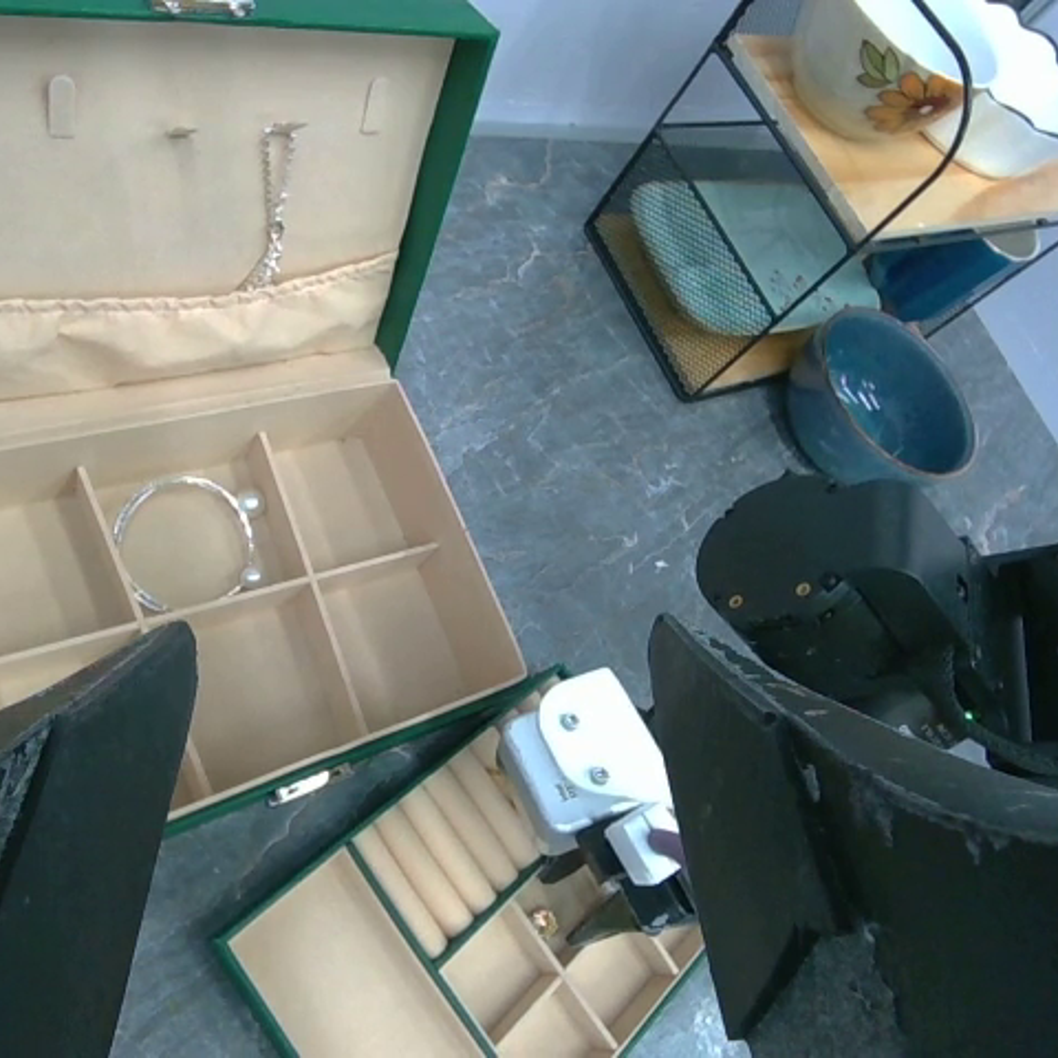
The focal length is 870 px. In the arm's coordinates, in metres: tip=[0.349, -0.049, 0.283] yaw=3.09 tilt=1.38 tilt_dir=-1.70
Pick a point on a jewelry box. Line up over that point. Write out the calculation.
Jewelry box: at (131, 230)
Where the gripper would land: (212, 848)
Offset right in the image ≈ -0.072 m
Offset up in the image ≈ 0.203 m
Image right, in the arm's axes = (cos(yaw), sin(yaw)) = (cos(3.09), sin(3.09)) = (-0.999, 0.052)
Image up, in the arm's axes = (-sin(yaw), cos(yaw)) = (-0.052, -0.999)
Move = offset right · image right + offset up · image up = -0.072 · (-0.999, 0.052) + 0.203 · (-0.052, -0.999) = (0.061, -0.207) m
New position = tip + move = (0.349, -0.049) + (0.061, -0.207) = (0.410, -0.256) m
Distance to move = √(0.061² + (-0.207)²) = 0.216 m
Lined up before moving (within 0.02 m)? 0.216 ≥ 0.02, so no
